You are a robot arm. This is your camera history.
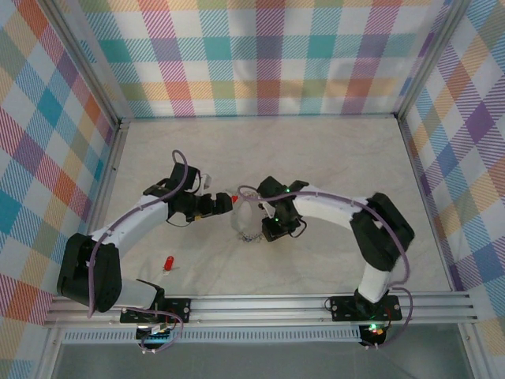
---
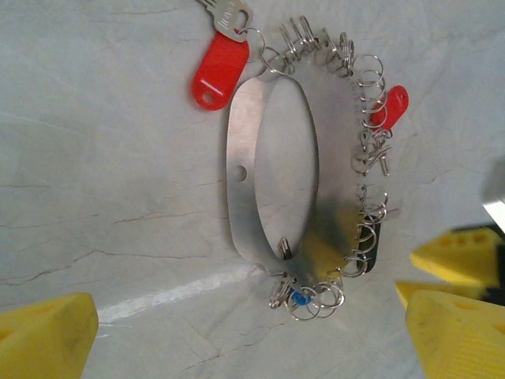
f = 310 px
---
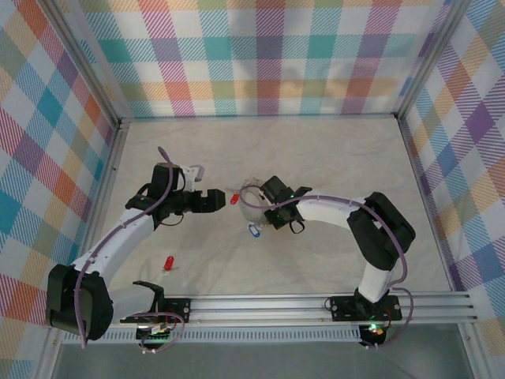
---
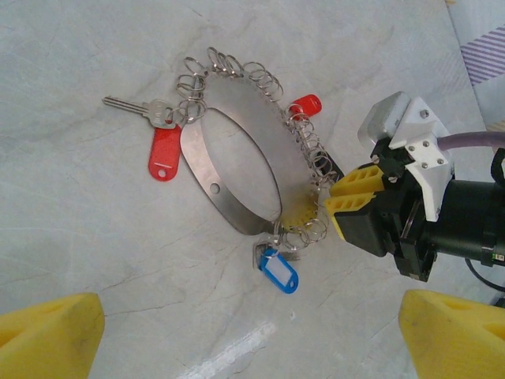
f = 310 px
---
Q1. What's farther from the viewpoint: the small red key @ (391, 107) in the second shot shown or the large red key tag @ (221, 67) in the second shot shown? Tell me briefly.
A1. The small red key, by depth.

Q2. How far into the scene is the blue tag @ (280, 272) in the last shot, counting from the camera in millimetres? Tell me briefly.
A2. Looks like 272 mm.

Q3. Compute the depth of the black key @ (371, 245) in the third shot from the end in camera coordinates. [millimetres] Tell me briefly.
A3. 249 mm or so.

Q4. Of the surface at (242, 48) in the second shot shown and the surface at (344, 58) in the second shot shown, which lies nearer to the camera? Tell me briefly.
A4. The nearer one is the surface at (242, 48) in the second shot shown.

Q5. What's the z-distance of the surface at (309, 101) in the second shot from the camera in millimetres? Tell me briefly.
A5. About 204 mm from the camera.

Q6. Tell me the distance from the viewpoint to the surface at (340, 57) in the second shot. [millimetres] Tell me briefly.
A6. I'd say 213 mm.

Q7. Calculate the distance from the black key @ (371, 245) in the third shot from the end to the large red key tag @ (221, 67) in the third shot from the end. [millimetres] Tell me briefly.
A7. About 178 mm.

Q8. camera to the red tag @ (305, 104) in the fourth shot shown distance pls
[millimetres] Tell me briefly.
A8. That's 321 mm.

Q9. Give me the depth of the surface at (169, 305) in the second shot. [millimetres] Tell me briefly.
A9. The camera is 173 mm from the surface at (169, 305) in the second shot.

